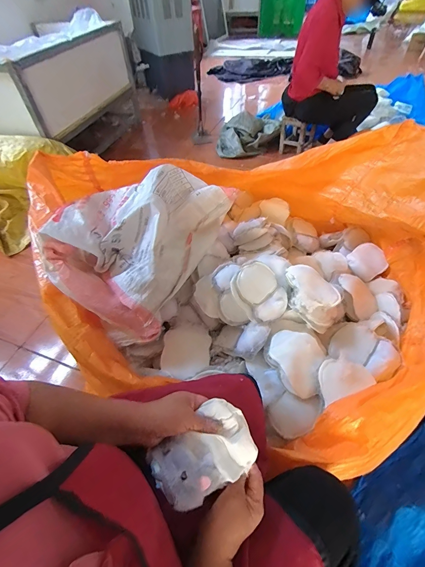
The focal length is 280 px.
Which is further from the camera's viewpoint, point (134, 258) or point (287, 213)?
point (287, 213)

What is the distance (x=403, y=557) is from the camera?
25.90 inches

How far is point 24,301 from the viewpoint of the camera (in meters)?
1.271

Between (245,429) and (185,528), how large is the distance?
0.159 m

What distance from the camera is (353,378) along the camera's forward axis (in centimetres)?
67.7

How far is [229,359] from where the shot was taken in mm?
826

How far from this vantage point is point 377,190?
101.2 cm

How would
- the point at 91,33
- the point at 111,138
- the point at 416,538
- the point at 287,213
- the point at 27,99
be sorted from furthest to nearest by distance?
the point at 111,138
the point at 91,33
the point at 27,99
the point at 287,213
the point at 416,538

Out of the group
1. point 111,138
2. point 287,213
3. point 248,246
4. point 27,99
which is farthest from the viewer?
point 111,138

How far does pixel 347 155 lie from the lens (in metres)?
1.061

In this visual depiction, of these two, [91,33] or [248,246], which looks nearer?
[248,246]

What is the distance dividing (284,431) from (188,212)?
0.684 meters

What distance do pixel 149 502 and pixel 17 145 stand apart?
172.6 cm

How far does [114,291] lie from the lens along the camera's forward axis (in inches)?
30.04

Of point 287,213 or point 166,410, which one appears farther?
point 287,213

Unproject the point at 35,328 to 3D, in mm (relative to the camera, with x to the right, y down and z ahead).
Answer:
(-723, 182, 1166)

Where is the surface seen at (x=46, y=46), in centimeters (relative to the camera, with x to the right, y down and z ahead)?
(-85.5, -122.5, 146.2)

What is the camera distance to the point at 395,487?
0.760m

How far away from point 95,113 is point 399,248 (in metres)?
1.942

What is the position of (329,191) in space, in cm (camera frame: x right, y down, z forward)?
(47.2, -37.3, 114.5)

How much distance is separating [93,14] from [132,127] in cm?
71.5

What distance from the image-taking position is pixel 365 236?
4.072ft

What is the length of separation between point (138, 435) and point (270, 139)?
6.731 feet
